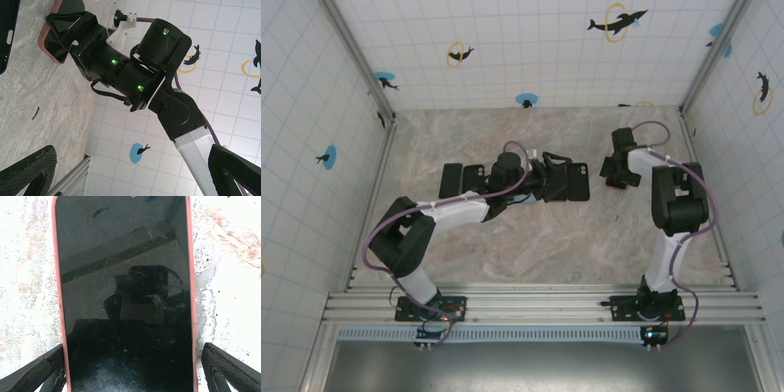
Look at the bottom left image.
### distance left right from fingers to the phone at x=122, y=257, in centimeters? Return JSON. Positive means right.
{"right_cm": -0.7}

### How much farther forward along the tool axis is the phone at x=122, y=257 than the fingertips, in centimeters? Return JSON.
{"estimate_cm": 1.3}

